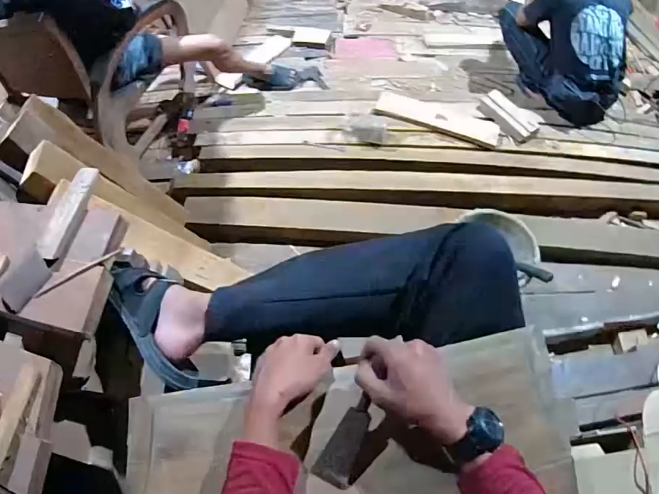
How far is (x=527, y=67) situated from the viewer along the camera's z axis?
6.459ft

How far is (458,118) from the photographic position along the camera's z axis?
1754 millimetres

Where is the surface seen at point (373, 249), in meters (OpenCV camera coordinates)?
(0.057, 0.003, 0.585)

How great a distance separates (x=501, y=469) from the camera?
0.395 meters

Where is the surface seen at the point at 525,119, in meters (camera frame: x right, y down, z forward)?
(0.851, -0.547, 1.761)

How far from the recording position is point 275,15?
2726 mm

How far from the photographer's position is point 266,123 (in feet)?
5.736

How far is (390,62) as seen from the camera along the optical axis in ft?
7.393

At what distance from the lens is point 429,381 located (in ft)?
1.464

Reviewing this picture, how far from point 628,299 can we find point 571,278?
0.841 feet

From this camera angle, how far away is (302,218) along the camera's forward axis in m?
1.412

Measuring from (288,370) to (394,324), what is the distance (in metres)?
0.154

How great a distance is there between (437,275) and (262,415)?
0.937 ft

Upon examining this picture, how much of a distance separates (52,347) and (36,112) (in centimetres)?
82.2

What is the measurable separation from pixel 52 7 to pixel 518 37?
1971 millimetres

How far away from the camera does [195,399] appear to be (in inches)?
22.08

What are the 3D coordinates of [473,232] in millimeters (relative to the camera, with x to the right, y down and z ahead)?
(194, -20, 585)
